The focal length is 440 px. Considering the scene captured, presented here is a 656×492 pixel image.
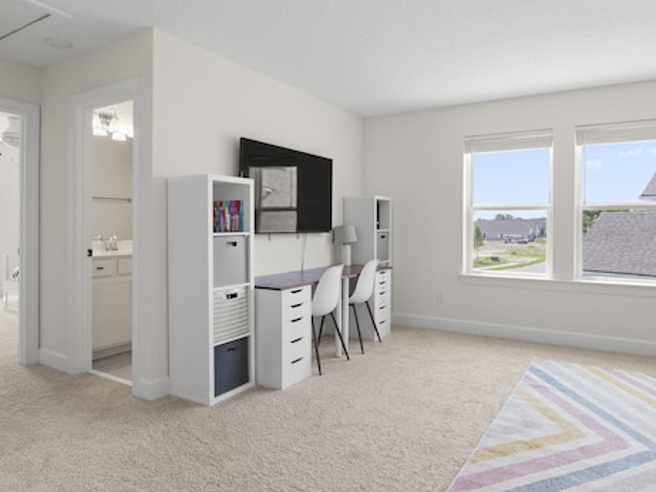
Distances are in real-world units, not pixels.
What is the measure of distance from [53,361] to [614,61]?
5.30m

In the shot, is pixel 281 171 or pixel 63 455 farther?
pixel 281 171

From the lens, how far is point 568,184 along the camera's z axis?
4.27m

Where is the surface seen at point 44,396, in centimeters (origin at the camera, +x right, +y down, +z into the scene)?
(-198, 105, 328)

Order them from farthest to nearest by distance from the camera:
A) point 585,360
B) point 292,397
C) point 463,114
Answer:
1. point 463,114
2. point 585,360
3. point 292,397

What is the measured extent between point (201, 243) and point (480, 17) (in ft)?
7.71

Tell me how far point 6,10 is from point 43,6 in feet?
0.92

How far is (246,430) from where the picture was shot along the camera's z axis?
2674mm

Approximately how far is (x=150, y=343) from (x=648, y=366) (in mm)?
4037

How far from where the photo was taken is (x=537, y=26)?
2.82 m

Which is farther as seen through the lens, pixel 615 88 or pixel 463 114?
pixel 463 114

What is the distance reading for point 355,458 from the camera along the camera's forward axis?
7.60 feet

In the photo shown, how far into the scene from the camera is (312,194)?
447 centimetres

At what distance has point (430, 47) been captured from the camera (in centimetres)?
323

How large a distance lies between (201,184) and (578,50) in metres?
2.98

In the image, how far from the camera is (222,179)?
3011mm

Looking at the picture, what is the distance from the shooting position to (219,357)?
10.3 ft

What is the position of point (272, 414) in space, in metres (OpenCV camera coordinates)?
(-0.34, 1.07, 2.87)

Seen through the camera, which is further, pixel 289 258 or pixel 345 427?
pixel 289 258

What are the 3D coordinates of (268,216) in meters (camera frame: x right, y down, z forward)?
(-0.52, -0.26, 3.94)

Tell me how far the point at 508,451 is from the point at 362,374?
4.67 feet

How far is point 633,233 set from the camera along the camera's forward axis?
4030mm

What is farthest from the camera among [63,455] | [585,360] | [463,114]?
[463,114]
